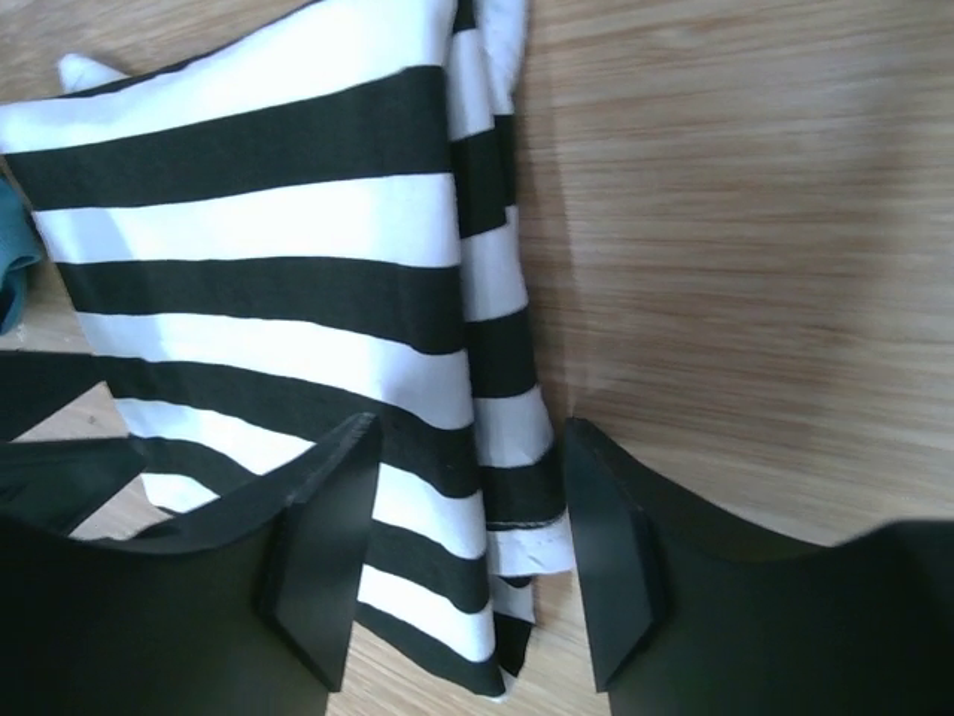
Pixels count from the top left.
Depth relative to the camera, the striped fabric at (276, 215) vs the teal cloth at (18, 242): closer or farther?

Closer

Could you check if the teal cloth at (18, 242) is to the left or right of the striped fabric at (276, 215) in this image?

Left

